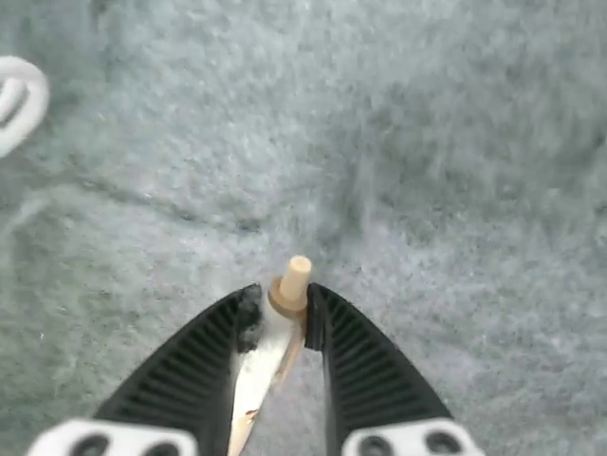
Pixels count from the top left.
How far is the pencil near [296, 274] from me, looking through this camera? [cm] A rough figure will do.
Its depth is about 12 centimeters.
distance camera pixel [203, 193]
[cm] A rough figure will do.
16 centimeters from the camera.
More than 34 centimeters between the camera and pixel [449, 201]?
No.
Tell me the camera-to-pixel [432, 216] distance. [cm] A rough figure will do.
Roughly 16 centimeters from the viewpoint.
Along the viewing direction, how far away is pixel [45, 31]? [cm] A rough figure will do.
Looks like 15 centimeters.
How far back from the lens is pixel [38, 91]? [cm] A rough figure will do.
It's about 15 centimeters away.
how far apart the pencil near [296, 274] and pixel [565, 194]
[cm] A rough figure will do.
roughly 10 centimeters
